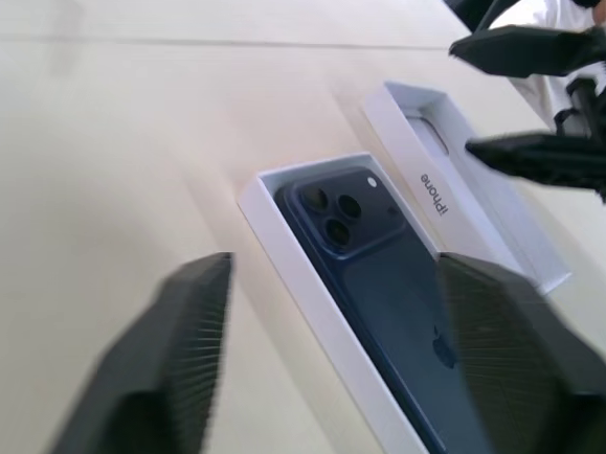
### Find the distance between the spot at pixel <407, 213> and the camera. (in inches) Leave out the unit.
9.2

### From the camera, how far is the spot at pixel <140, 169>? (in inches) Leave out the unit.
6.5

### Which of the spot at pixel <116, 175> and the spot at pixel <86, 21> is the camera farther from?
spot at pixel <86, 21>

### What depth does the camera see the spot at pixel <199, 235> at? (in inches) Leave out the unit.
6.5

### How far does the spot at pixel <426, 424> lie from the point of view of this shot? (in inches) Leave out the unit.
6.3

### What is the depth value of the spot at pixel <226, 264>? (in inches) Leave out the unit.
4.0

